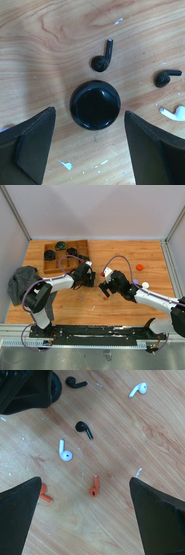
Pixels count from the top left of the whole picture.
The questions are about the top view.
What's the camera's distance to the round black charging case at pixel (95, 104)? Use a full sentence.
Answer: Along the camera's viewing axis, the round black charging case at pixel (95, 104) is 14.6 centimetres out.
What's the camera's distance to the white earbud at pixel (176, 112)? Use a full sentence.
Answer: Along the camera's viewing axis, the white earbud at pixel (176, 112) is 17.8 centimetres out.
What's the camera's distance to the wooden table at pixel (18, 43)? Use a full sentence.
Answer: Along the camera's viewing axis, the wooden table at pixel (18, 43) is 14.0 centimetres out.
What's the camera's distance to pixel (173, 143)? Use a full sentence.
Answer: Along the camera's viewing axis, pixel (173, 143) is 7.3 centimetres out.
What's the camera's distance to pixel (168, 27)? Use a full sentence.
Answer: Along the camera's viewing axis, pixel (168, 27) is 16.2 centimetres out.
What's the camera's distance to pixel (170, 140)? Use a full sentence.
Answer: Along the camera's viewing axis, pixel (170, 140) is 7.8 centimetres out.
